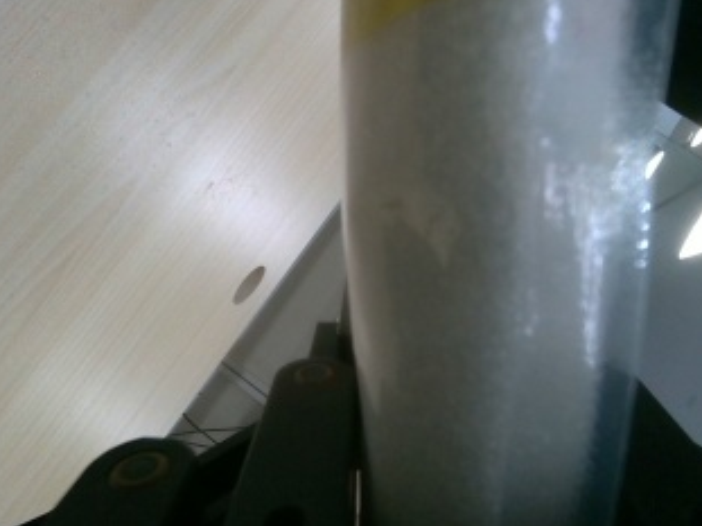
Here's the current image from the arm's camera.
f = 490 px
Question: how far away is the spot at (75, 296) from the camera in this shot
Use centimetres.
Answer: Approximately 29.0 cm

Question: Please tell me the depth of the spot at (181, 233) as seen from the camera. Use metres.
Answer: Approximately 0.351 m

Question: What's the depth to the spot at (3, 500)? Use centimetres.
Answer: Approximately 35.6 cm

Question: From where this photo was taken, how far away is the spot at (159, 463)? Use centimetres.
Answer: Approximately 6.4 cm

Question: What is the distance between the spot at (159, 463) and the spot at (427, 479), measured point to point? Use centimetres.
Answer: Approximately 3.4 cm

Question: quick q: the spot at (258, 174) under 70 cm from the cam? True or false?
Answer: True

